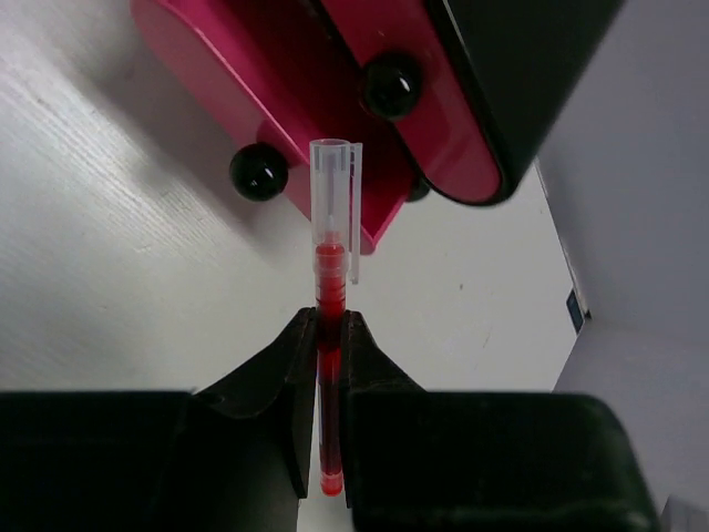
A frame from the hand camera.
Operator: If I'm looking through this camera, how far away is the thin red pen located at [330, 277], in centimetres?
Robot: About 13.6 cm
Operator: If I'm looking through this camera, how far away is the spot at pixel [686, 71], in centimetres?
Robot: About 43.8 cm
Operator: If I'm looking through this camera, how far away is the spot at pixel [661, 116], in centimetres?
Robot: About 48.5 cm
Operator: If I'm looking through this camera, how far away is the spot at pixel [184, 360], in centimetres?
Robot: About 31.7 cm
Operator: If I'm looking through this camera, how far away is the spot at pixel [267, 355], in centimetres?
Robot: About 10.1 cm
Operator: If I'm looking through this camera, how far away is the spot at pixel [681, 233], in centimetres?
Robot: About 58.6 cm
